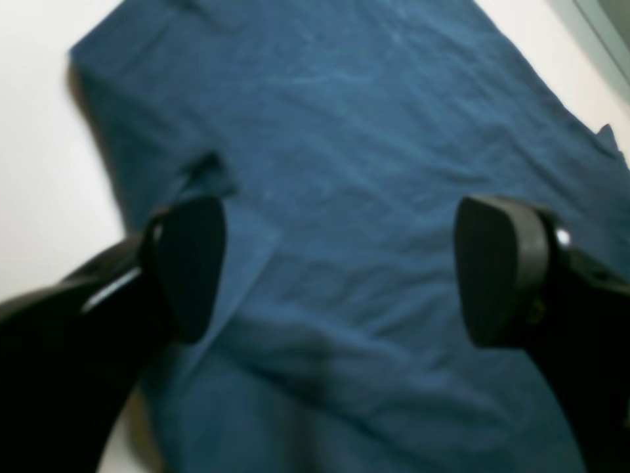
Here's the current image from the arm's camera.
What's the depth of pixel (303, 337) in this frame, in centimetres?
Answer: Close to 20.2 cm.
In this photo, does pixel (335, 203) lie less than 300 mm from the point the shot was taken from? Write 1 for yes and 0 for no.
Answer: 1
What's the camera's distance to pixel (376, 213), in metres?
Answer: Roughly 0.239 m from the viewpoint.
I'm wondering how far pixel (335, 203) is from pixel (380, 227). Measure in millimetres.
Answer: Estimated: 37 mm.
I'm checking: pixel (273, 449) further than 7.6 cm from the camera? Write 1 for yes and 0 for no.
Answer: 1
